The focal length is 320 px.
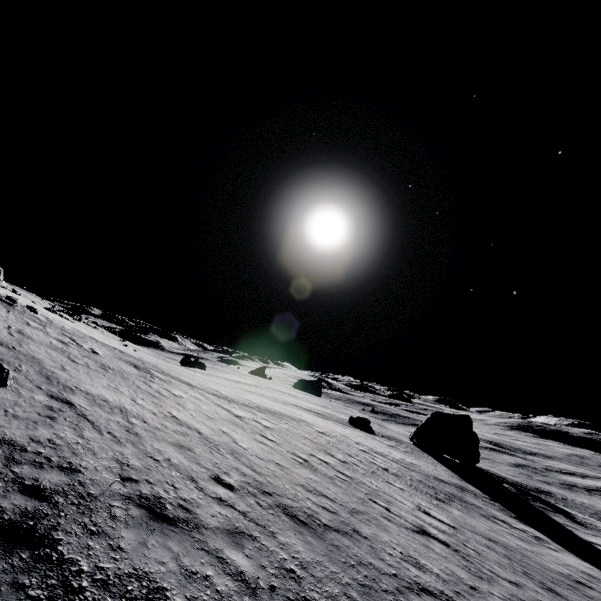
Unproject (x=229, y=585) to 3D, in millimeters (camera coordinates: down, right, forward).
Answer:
(5188, -1290, 5675)

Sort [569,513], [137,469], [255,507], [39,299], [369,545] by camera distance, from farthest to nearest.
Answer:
[39,299] > [569,513] > [369,545] > [255,507] > [137,469]

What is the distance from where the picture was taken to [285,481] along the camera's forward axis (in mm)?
11371

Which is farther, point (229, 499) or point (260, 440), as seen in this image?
point (260, 440)

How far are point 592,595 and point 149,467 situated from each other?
1902cm

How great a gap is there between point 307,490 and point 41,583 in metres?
8.57

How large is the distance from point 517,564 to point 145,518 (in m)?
15.3

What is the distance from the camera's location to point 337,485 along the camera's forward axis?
13299mm

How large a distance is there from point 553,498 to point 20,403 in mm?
99705

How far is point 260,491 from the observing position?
977 centimetres

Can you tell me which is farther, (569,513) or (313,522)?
(569,513)

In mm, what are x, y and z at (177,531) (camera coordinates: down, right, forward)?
(4808, -2550, 6480)

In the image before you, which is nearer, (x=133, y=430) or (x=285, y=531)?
(x=285, y=531)

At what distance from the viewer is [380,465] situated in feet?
69.2

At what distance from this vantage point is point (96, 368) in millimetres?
15195

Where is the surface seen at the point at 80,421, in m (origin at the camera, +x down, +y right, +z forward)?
(3.64, -6.54, 9.30)

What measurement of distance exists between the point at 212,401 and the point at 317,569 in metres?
13.4

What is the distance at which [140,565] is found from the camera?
531cm

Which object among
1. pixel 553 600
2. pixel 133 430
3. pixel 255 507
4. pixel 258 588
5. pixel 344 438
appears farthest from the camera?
pixel 344 438

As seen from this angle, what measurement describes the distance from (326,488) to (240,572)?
7.04 m

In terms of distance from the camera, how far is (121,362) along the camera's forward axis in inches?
749

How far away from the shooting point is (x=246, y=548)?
6868mm

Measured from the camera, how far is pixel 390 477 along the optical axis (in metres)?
18.8
